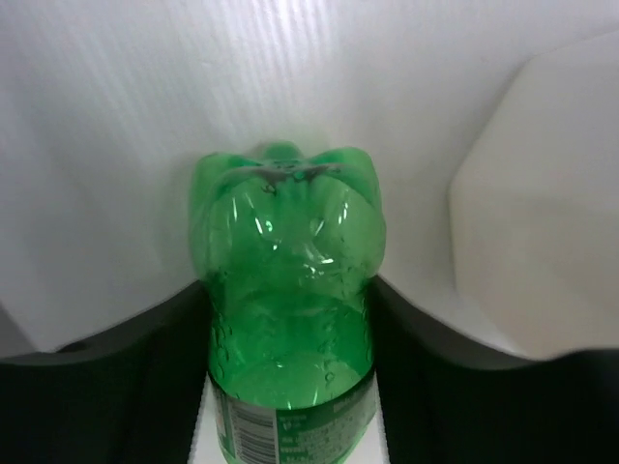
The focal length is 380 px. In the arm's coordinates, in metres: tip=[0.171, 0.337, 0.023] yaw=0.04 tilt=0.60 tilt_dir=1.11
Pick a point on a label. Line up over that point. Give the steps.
Label: pixel (319, 434)
Going straight down, the gripper lands at: (293, 279)
Gap right in the picture ≈ -0.006 m, after correcting for the viewing angle (in raw pixels, the point is right of the landing spot)
Gap up in the picture ≈ -0.026 m
Picture right, in the arm's axes = (cos(yaw), sin(yaw)) = (cos(0.04), sin(0.04)) = (0.999, 0.040)
Picture up, in the arm's axes = (-sin(yaw), cos(yaw)) = (-0.040, 0.999)
Move = gap right × picture right + gap up × picture up = -0.006 × (0.999, 0.040) + (-0.026) × (-0.040, 0.999) = (-0.005, -0.026) m
Target = tip + move = (0.171, 0.337) + (-0.005, -0.026) = (0.166, 0.311) m
Length of the move = √((-0.005)² + (-0.026)²) = 0.026 m
Lined up already (within 0.02 m)? 0.026 ≥ 0.02, so no
